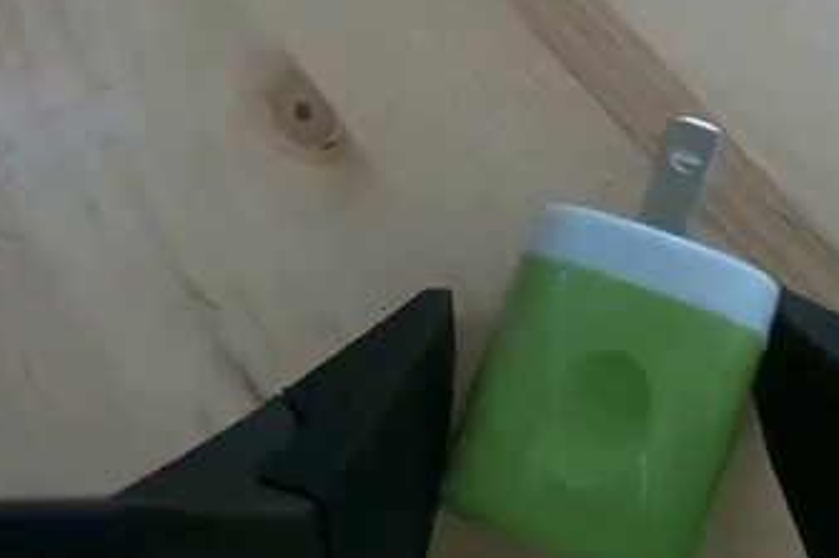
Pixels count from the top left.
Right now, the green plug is 2.0 centimeters from the gripper tips.
